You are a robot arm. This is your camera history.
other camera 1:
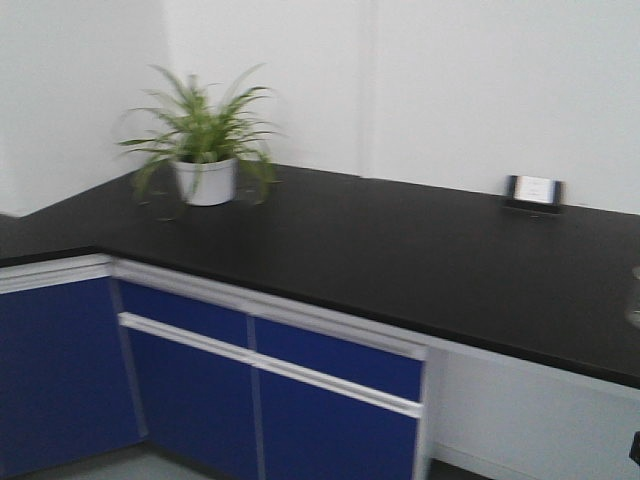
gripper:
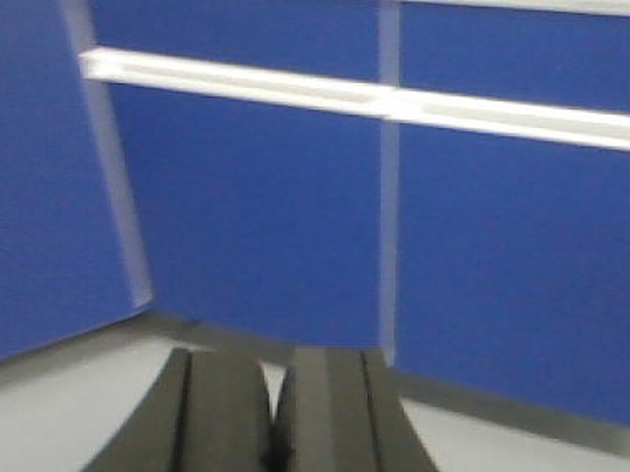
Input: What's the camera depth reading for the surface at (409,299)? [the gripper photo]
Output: 106.6 cm
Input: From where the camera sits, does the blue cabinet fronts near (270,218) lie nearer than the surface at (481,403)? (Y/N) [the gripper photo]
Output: Y
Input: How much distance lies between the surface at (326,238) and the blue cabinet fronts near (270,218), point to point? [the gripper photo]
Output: 8.0 cm
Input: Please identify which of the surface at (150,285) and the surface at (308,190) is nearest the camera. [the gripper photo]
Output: the surface at (308,190)
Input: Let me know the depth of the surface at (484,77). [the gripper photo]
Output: 82.7 cm
